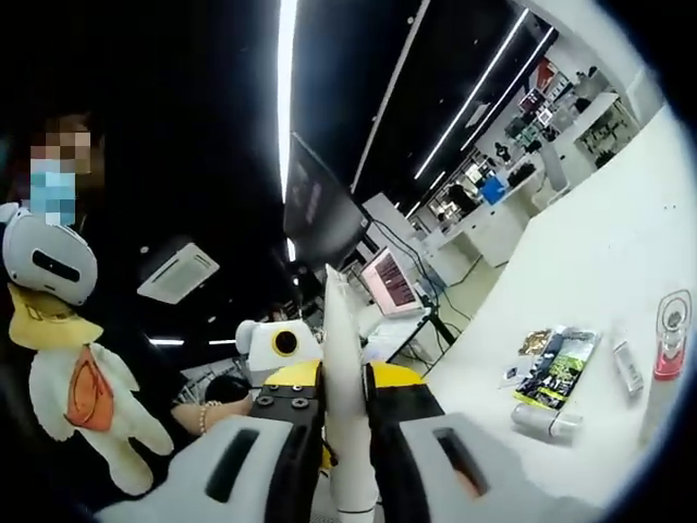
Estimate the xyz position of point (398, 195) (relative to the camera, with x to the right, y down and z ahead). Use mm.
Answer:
(1319, -1680, 5516)

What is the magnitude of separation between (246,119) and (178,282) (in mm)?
2197

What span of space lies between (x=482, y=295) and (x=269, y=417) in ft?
9.329

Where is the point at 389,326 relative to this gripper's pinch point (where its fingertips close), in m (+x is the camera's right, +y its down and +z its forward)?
(0.156, 0.188, 0.717)

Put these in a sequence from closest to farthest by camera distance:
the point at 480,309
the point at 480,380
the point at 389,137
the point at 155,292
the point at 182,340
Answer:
the point at 480,380
the point at 480,309
the point at 155,292
the point at 389,137
the point at 182,340

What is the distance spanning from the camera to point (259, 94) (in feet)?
5.084

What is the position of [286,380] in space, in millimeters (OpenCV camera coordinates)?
(-25, 50, 86)

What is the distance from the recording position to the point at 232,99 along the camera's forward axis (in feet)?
4.686

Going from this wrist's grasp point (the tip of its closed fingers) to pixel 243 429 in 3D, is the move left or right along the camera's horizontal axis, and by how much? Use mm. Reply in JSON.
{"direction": "left", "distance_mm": 42}

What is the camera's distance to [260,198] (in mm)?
2818

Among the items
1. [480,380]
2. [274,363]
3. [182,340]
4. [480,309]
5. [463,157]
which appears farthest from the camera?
[463,157]

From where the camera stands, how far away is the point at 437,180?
17.174 ft

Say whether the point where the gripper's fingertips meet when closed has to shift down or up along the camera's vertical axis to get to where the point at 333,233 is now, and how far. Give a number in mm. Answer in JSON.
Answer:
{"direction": "up", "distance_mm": 147}

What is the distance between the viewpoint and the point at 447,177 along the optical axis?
5201mm

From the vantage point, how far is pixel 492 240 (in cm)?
248.7

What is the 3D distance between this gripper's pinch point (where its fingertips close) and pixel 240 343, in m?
0.149

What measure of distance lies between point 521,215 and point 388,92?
7.404 ft

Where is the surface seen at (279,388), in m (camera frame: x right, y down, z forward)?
(-0.026, 0.050, 0.079)

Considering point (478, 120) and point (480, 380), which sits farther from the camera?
point (478, 120)

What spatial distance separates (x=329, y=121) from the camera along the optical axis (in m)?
2.464

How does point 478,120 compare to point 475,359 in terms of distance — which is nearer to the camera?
point 475,359

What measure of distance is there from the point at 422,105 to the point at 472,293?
3178 mm

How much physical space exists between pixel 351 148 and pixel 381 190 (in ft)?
7.037

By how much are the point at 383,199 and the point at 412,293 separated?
194.65 inches

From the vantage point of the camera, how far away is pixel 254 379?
18.1 centimetres

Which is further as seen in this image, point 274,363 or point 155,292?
point 155,292

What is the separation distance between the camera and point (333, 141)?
2.845m
